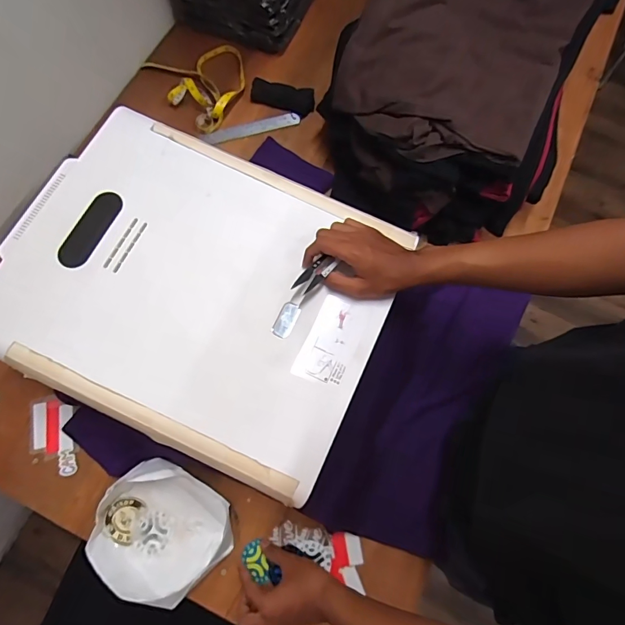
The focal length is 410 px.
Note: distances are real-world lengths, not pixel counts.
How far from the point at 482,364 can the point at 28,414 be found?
0.754 meters

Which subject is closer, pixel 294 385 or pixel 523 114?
pixel 294 385

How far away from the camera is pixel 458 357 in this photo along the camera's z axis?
68.4cm

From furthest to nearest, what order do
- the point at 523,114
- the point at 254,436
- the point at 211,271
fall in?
the point at 523,114 > the point at 211,271 > the point at 254,436

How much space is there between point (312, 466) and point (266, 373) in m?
0.129

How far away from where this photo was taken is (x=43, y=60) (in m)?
0.871

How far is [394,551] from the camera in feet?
2.066

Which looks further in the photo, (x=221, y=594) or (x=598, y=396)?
(x=221, y=594)

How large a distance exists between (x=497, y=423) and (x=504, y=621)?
0.779 feet

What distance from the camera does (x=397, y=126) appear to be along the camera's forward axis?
2.098ft

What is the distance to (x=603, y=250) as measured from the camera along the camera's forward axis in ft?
1.352

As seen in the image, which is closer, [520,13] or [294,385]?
[294,385]

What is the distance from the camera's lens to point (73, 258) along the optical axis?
0.555 m

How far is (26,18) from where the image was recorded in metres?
0.814

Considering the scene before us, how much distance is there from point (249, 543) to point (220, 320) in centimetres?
35.1

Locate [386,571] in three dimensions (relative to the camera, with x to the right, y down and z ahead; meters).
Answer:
(0.111, 0.391, 0.615)

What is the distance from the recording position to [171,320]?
54.0 cm

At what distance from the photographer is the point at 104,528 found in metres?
0.599

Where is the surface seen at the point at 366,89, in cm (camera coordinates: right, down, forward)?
(8.9, -36.3, 66.3)

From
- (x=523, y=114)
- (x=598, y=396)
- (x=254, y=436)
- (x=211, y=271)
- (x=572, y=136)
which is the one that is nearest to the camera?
(x=598, y=396)

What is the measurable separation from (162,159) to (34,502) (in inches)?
21.95

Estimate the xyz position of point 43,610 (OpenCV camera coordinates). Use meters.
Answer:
(-0.815, 0.901, 1.233)

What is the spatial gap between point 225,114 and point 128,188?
1.105 ft
